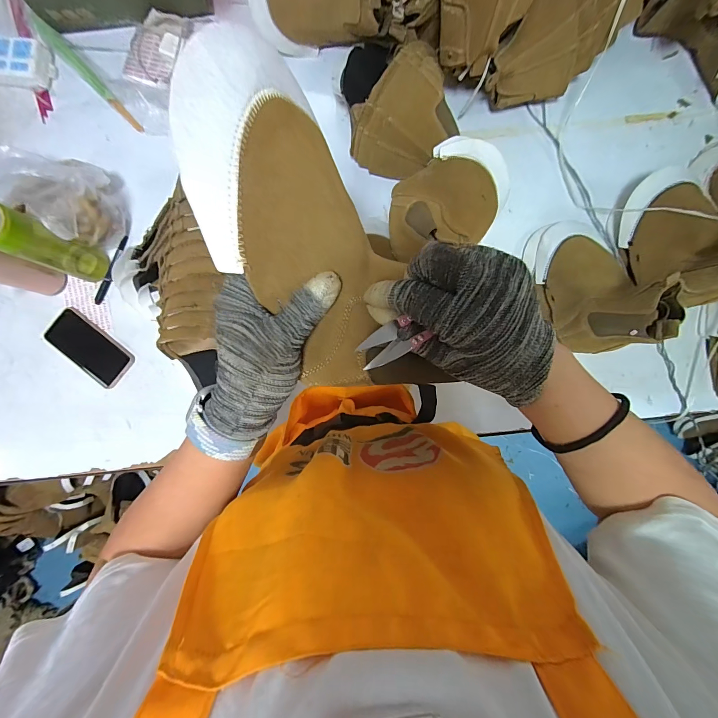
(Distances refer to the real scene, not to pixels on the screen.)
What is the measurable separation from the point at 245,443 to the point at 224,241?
146mm

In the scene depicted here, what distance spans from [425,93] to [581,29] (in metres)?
0.280

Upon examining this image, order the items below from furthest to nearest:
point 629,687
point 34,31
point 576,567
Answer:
point 34,31
point 576,567
point 629,687

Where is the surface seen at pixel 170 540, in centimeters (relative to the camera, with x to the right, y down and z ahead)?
(-15.2, 14.7, 26.9)

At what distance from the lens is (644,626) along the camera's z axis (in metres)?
0.171

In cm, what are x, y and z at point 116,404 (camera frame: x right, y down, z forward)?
(-47.8, 9.3, 66.8)

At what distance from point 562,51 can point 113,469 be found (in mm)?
1100

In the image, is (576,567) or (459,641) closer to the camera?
(459,641)

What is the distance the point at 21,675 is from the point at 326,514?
0.214 m

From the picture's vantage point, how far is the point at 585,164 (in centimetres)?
64.8

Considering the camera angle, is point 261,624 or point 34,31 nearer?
point 261,624

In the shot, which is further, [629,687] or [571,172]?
[571,172]

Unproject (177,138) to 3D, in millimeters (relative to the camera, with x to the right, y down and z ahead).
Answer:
(-93, -113, 177)

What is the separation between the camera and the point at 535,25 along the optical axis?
54.1 centimetres

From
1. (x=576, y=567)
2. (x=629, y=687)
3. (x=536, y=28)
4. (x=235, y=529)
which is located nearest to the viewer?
(x=629, y=687)

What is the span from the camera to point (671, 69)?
66.3 cm

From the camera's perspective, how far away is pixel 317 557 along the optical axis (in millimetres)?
196

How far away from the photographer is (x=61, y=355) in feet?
2.227

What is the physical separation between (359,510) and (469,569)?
0.078 metres

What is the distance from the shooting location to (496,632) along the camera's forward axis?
0.527ft

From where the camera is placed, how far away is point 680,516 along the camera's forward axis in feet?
0.730

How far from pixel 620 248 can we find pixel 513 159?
0.268 m

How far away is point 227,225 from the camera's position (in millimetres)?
202
